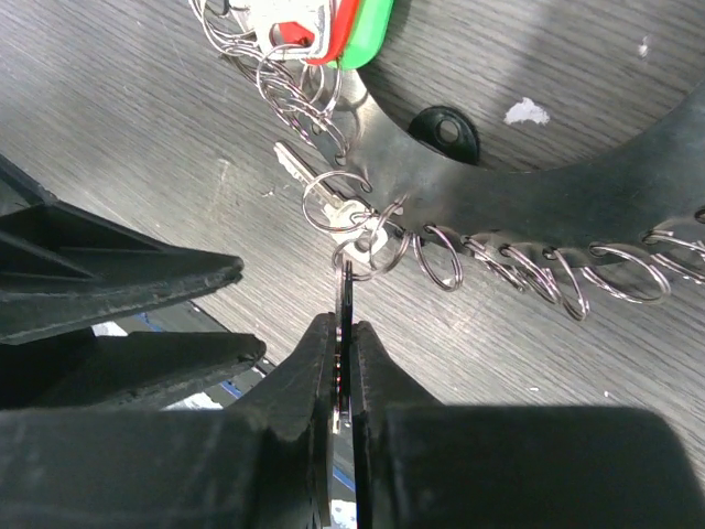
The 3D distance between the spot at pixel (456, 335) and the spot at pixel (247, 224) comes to 10.1 cm.
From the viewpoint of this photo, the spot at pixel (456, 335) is 17.3 cm away.
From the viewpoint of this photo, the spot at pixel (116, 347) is 16.0 cm away.
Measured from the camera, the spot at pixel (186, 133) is 19.9 cm away.
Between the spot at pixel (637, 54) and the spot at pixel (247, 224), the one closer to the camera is the spot at pixel (637, 54).
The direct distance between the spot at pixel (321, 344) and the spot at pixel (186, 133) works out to 12.8 cm.
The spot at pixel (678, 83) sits 9.6 cm from the camera.
